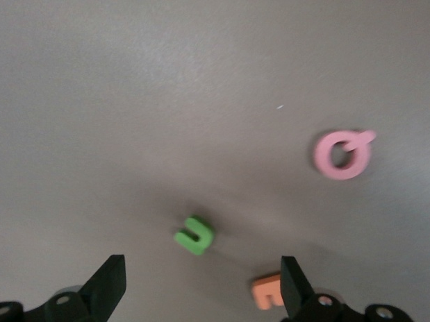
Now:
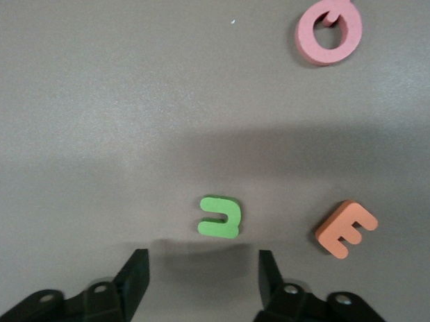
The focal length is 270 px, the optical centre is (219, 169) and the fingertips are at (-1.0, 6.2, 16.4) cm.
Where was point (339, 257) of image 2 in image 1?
[261, 307]
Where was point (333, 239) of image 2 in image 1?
[263, 294]
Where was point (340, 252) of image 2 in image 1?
[263, 304]
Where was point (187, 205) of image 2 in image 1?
[175, 214]
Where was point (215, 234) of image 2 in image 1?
[185, 246]
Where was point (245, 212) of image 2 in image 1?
[215, 241]
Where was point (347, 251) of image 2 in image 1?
[268, 307]
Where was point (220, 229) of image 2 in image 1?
[190, 244]
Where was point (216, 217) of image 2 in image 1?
[192, 234]
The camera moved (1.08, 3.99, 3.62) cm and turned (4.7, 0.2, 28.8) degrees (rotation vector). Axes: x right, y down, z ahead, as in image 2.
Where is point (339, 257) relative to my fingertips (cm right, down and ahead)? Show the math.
In image 1: (261, 307)
Lens distortion: small
With the camera's turn undone = (261, 307) rotated by (-4.7, -0.2, -28.8) degrees = (331, 296)
Parallax in y = 296 - 257 = 39 px
Pixels from centre = 296 - 169 = 127 px
Depth = (focal length * move down - pixels from centre * move ahead) / parallax = (270 * 3.99 - 127 * 3.62) / 39 = (1077.3 - 459.74) / 39 = 617.56 / 39 = 15.8 cm
Right of the camera = (x - centre x) * depth / focal length = (339 - 219) * 15.8 / 270 = 7.0 cm
Down from the camera = (y - centre y) * depth / focal length = (257 - 169) * 15.8 / 270 = 5.1 cm
From the fingertips = (right, down, depth) - fingertips = (7.0, 5.1, 15.8) - (-1.0, 6.2, 16.4) = (8.0, -1.1, -0.6) cm
Between the fingers? no
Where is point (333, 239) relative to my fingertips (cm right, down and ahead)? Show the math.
In image 1: (263, 294)
Lens distortion: small
With the camera's turn undone = (263, 294) rotated by (-4.7, -0.2, -28.8) degrees = (326, 282)
Parallax in y = 282 - 239 = 43 px
Pixels from centre = 282 - 169 = 113 px
Depth = (focal length * move down - pixels from centre * move ahead) / parallax = (270 * 3.99 - 113 * 3.62) / 43 = (1077.3 - 409.06) / 43 = 668.24 / 43 = 15.5 cm
Right of the camera = (x - centre x) * depth / focal length = (333 - 219) * 15.5 / 270 = 6.5 cm
Down from the camera = (y - centre y) * depth / focal length = (239 - 169) * 15.5 / 270 = 4.0 cm
From the fingertips = (right, down, depth) - fingertips = (6.5, 4.0, 15.5) - (-1.0, 6.2, 16.4) = (7.5, -2.2, -0.9) cm
Between the fingers? no
